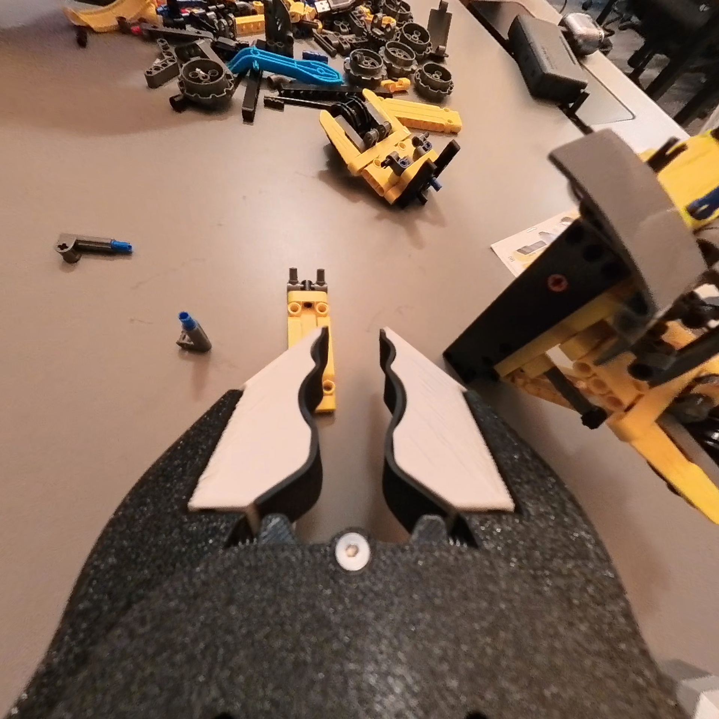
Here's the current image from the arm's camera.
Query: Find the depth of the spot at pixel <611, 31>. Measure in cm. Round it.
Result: 242 cm or so.
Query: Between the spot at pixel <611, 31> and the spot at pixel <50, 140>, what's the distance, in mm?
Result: I get 4006 mm.
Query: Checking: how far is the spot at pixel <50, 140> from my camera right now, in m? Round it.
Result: 0.19 m, roughly.
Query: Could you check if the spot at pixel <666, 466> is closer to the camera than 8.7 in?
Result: yes
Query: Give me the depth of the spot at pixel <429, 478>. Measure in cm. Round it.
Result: Approximately 7 cm.
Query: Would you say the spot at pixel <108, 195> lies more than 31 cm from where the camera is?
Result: no
